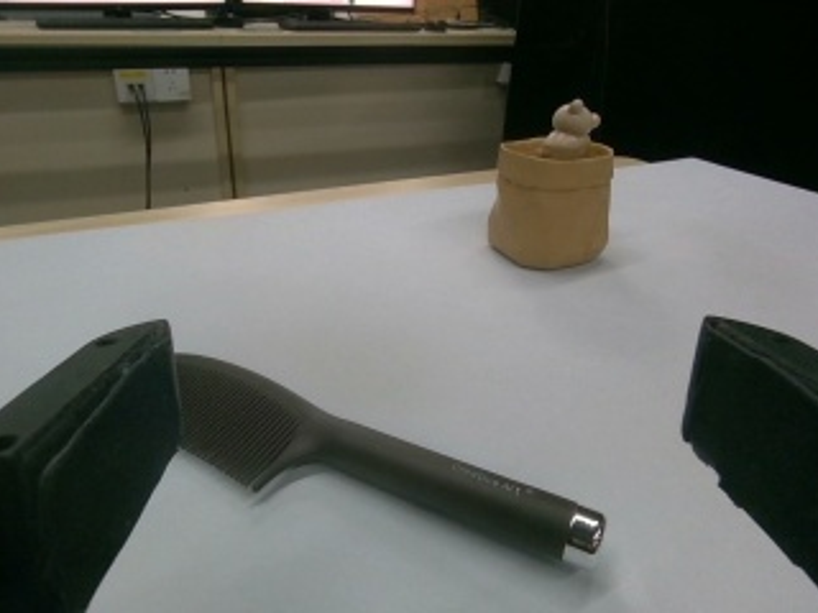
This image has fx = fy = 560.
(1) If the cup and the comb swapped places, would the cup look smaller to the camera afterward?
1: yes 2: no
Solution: 2
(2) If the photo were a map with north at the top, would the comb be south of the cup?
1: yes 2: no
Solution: 1
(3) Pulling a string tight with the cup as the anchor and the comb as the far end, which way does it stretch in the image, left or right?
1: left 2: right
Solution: 1
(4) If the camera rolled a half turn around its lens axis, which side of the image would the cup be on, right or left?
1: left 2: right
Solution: 1
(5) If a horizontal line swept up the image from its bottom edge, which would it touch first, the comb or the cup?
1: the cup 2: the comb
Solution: 2
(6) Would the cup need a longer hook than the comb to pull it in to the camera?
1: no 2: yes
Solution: 2
